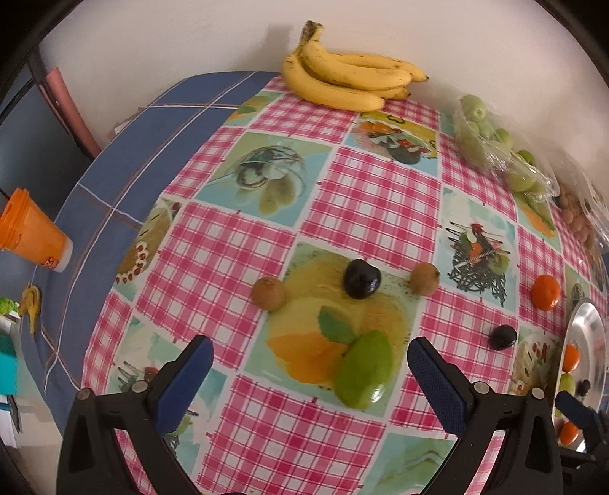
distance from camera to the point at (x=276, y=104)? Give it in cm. 28.2 cm
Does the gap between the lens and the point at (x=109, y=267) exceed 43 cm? no
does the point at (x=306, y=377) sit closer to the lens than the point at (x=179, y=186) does yes
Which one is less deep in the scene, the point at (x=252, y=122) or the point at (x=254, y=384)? the point at (x=254, y=384)
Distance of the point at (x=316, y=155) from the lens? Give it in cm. 23.4 cm
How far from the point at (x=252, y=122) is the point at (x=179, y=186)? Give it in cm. 13.0 cm
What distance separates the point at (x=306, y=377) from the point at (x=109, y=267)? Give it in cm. 23.8 cm
